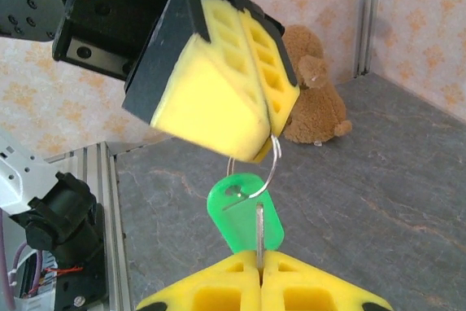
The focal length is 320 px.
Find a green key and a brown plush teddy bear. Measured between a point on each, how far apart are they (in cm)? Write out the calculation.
Green key: pixel (232, 211), depth ~ 11.4 cm
Brown plush teddy bear: pixel (317, 120), depth ~ 63.0 cm
Gap across the image ~ 14.2 cm
Depth gap = 63.0 - 11.4 = 51.6 cm
Total distance = sqrt(gap across the image**2 + depth gap**2) = sqrt(14.2**2 + 51.6**2) = 53.5 cm
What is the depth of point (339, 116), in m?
0.636
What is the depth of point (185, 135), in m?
0.104
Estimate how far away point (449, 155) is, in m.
0.602
